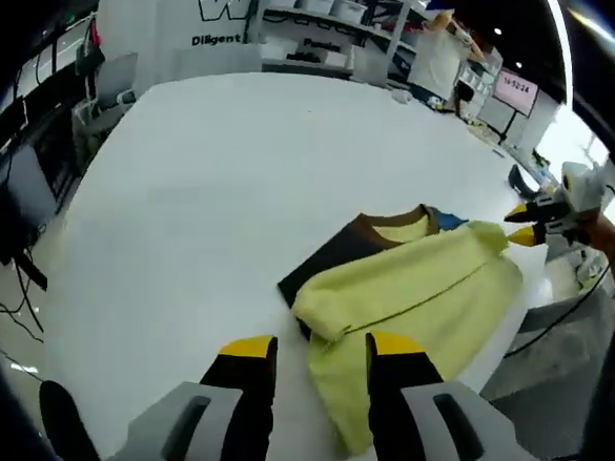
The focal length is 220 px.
the smooth white counter at (191, 195) range from camera: 246 mm
depth at the surface at (282, 373): 143 mm
camera range to the soft yellow garment at (422, 301): 200 mm
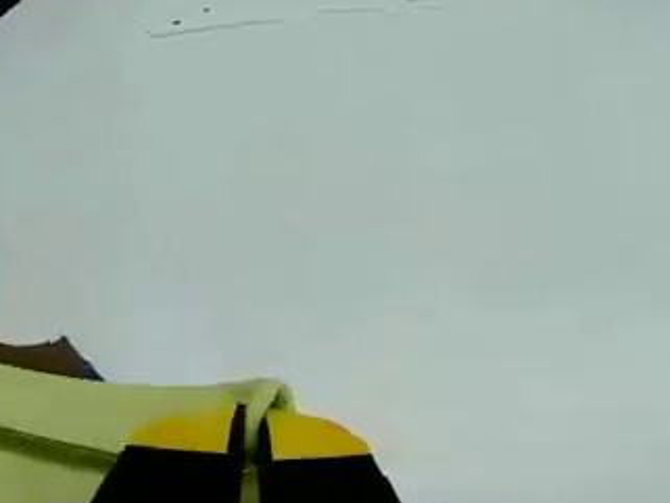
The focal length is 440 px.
the white table at (426, 163) range from camera: 227 mm
depth at the surface at (46, 449): 120 mm
camera range to the surface at (136, 117): 277 mm
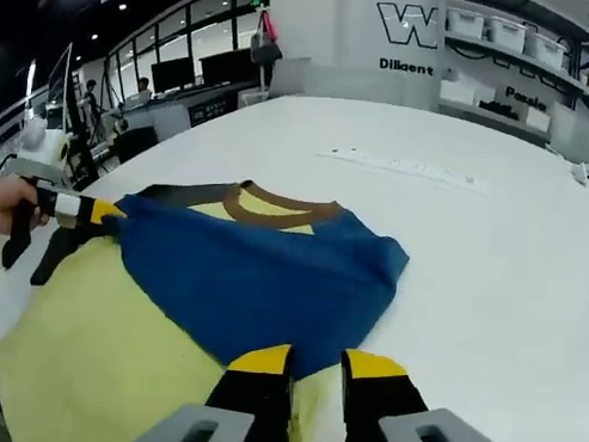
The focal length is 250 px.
the surface at (245, 128) range from camera: 590 mm
depth at the brown collar at (276, 201): 288 mm
camera range to the blue panel at (262, 270): 197 mm
